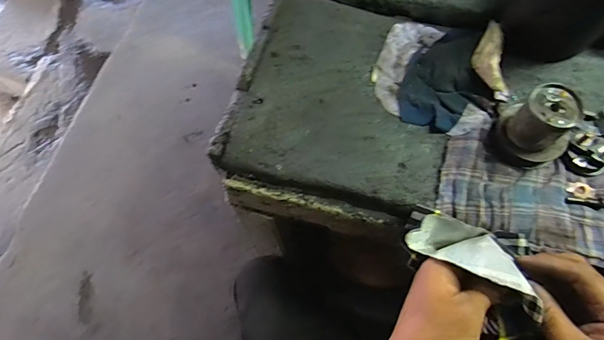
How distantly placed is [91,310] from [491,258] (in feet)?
4.134

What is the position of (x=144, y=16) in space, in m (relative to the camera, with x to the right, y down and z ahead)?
(-0.698, -0.683, 1.767)

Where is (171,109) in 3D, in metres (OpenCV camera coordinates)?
(-0.497, -0.229, 1.519)

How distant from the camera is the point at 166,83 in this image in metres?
1.562

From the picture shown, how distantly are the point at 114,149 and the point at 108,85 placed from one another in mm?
264

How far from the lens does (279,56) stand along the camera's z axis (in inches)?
20.46

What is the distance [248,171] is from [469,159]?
249 millimetres

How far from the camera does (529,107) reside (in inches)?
15.53

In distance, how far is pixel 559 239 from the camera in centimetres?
40.7

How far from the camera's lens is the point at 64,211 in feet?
4.393

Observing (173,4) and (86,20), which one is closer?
(173,4)

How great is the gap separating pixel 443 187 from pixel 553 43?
9.50 inches

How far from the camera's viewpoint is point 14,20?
2170 millimetres

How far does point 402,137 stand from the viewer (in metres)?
0.477

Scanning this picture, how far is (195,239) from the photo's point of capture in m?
1.425

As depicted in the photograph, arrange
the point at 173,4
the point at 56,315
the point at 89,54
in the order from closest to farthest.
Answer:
the point at 56,315, the point at 173,4, the point at 89,54

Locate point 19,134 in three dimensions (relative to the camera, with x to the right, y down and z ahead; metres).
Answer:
(-1.302, -0.164, 1.851)

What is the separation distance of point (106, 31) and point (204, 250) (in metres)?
1.311

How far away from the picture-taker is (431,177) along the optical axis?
447 mm

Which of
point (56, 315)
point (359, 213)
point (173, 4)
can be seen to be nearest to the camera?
point (359, 213)

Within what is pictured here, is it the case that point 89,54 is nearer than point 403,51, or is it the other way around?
point 403,51

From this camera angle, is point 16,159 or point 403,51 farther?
point 16,159

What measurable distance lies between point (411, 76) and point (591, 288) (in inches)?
11.56
